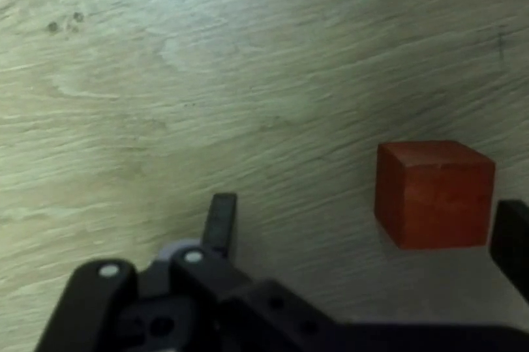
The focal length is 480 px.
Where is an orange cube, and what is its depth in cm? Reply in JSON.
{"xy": [434, 177], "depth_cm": 18.8}
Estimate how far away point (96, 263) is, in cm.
10.8
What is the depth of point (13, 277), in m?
0.233
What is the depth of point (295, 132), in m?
0.225
